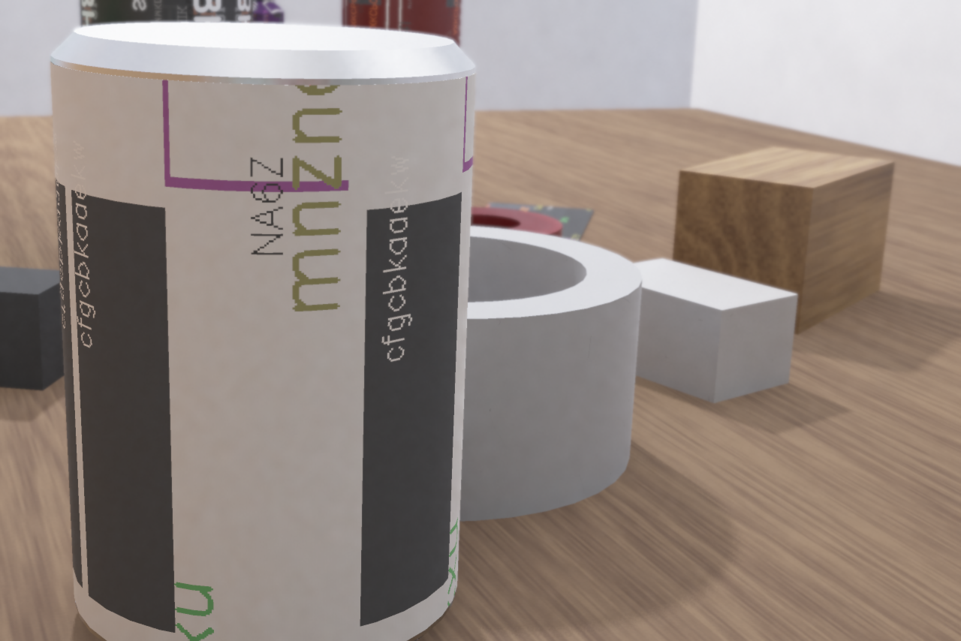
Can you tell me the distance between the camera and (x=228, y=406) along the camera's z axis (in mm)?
218

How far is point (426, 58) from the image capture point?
222 mm

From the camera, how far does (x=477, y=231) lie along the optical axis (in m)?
0.387

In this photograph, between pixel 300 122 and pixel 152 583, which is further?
pixel 152 583

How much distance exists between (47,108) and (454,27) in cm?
231.6

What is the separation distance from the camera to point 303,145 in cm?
20.9

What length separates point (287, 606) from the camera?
229 mm

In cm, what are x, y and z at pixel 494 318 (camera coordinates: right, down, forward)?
(0.3, 0.0, 29.7)

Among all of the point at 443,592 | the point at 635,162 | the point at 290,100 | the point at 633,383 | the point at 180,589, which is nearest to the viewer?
the point at 290,100

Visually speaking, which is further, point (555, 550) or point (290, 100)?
point (555, 550)

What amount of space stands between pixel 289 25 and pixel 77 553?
0.109m

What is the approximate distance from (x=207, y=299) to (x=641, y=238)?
0.428 meters

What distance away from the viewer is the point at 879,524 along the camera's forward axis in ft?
1.036

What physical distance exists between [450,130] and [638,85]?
3328 mm

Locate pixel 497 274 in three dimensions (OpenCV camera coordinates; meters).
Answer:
(0.005, -0.013, 0.381)

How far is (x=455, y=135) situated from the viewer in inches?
9.01

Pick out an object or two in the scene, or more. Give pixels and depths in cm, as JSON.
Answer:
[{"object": "block", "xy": [712, 332], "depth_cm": 39.3}]

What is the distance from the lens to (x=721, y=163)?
0.506 metres
